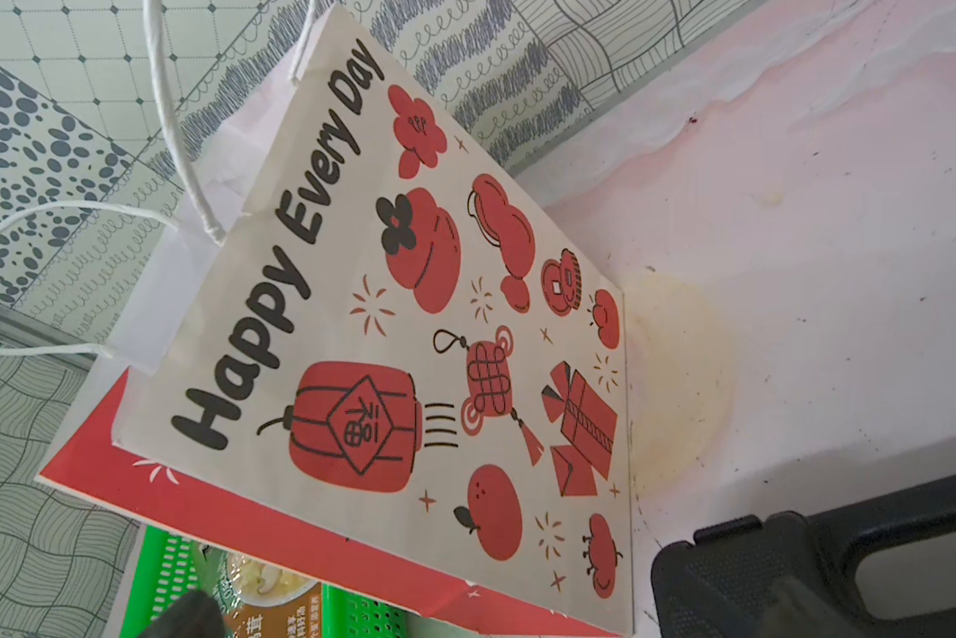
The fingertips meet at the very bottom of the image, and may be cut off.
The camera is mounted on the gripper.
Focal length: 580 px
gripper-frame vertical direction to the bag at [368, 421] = down
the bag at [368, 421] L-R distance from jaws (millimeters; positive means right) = -45
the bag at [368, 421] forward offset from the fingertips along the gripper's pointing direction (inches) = 4
